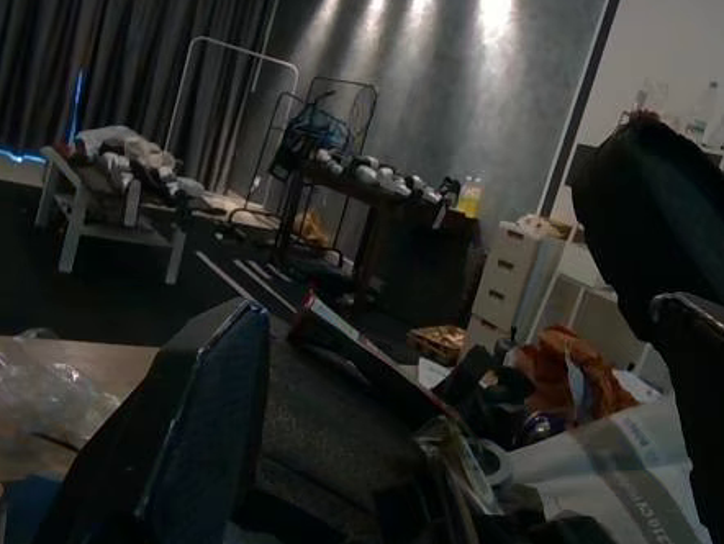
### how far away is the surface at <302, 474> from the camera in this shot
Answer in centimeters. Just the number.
30.8

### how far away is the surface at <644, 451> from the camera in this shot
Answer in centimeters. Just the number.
51.1

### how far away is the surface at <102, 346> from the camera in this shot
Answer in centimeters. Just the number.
59.1

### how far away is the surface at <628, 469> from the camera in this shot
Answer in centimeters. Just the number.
49.5

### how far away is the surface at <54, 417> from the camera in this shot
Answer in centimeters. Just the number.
43.2

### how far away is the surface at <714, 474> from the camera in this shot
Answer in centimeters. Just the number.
8.5

